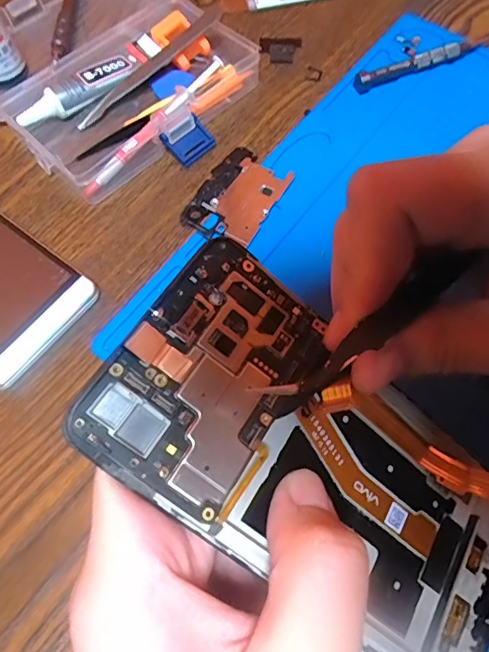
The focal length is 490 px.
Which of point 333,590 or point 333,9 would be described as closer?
point 333,590

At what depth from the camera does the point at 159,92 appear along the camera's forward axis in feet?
1.069

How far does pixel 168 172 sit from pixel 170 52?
0.093 metres

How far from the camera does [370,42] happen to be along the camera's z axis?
34.3cm

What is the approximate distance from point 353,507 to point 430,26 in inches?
13.56

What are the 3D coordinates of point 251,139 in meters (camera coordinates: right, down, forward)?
(0.005, -0.118, 0.310)

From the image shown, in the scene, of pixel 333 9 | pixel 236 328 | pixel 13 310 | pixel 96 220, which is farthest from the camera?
pixel 333 9

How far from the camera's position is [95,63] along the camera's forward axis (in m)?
0.320

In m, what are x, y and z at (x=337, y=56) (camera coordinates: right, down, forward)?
(0.066, -0.188, 0.337)

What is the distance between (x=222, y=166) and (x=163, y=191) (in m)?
0.039

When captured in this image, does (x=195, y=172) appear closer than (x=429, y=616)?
No

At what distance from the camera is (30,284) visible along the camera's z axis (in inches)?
10.46

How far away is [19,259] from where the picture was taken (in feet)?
0.892

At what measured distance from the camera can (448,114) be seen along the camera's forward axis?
0.316 metres

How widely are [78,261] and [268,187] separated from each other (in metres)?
0.116

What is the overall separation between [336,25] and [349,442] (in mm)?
326

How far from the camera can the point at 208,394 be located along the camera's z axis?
0.426 feet

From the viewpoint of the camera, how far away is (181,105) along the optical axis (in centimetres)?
29.8

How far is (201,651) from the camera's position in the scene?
4.41 inches

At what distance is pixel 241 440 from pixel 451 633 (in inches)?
3.89

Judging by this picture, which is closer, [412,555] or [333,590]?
[333,590]

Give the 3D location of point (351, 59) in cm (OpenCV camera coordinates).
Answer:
(7.5, -18.5, 33.5)

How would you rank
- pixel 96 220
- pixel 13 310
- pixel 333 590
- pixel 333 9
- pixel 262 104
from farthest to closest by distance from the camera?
pixel 333 9 > pixel 262 104 > pixel 96 220 > pixel 13 310 > pixel 333 590
